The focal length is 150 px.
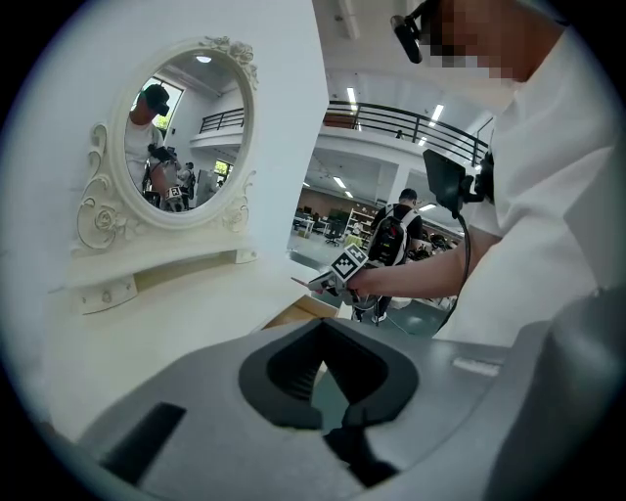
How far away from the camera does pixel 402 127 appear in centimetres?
238.1

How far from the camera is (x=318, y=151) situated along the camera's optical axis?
329.4cm

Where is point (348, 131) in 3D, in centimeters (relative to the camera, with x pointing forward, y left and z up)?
(259.2, -68.4, 248.3)

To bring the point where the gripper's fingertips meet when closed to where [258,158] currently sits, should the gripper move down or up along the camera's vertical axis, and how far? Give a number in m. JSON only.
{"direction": "up", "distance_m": 0.502}

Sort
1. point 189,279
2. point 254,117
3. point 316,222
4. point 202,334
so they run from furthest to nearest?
point 316,222 → point 254,117 → point 189,279 → point 202,334

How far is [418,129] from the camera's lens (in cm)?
223.1

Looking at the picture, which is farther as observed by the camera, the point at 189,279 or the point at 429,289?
the point at 189,279

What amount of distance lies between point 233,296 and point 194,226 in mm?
307

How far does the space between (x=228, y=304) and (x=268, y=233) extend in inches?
25.67

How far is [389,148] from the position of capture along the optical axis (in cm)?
237.6

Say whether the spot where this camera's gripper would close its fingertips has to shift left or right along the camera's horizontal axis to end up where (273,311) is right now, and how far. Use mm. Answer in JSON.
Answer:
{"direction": "left", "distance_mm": 144}

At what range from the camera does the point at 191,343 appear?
0.23 m

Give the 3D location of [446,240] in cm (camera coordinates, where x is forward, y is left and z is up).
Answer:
(246.0, -268.7, 18.2)

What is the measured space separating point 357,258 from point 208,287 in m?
0.47

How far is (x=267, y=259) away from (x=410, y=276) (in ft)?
2.19

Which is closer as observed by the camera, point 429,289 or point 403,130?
point 429,289

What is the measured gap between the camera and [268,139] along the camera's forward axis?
24.95 inches

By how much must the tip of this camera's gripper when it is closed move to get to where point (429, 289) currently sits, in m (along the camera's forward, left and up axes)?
(0.181, -0.259, -0.041)

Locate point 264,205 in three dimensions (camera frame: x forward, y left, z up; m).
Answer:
(0.830, 0.307, 0.256)

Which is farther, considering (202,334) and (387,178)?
(387,178)

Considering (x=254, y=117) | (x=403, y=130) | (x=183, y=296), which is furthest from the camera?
(x=403, y=130)

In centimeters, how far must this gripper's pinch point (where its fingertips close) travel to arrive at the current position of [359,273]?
28.4

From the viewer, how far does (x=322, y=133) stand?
2788 mm

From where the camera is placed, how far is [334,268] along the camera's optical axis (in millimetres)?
392

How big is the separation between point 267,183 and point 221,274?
0.55 meters

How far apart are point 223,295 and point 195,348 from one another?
0.20 metres

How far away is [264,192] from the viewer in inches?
30.68
